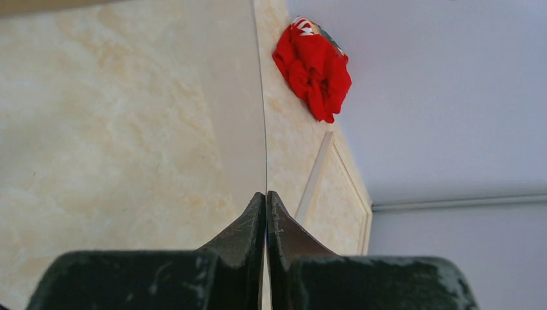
Prompt: what's the gap in depth from the spot at pixel <2, 130> to the spot at pixel <288, 123>
(Unit: centimetres) Roughly is fine.
Response: The spot at pixel <288, 123> is 37 cm farther back.

Prompt: what's the gap in depth from the spot at pixel <203, 264> to the spot at pixel <93, 203>
(Unit: centimetres) Roughly is fine.
Response: The spot at pixel <93, 203> is 23 cm farther back.

Prompt: what's the gap in depth from the spot at pixel <158, 219> to the spot at pixel <278, 144>
(Unit: centimetres) Roughly is fine.
Response: The spot at pixel <278, 144> is 23 cm farther back.

